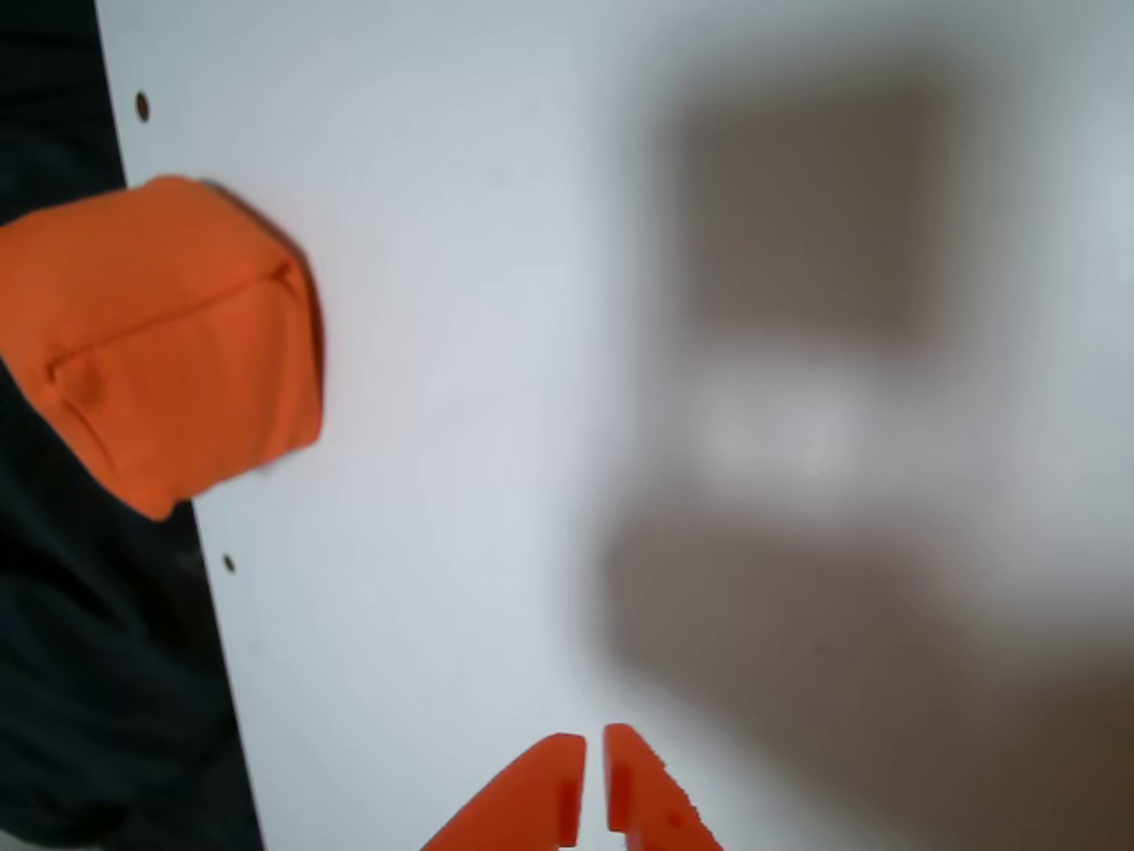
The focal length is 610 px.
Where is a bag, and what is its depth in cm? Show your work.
Location: (169, 339)
Endpoints: (97, 198), (238, 474)
Span in pixels = √((238 − 97)² + (474 − 198)²) = 310 px
Actual span ≈ 7.0 cm
Depth = focal length × actual span ÷ span in pixels = 610 × 7.0 ÷ 310 = 13.8 cm
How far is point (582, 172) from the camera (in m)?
0.100
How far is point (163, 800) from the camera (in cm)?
46.6
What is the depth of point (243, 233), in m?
0.143
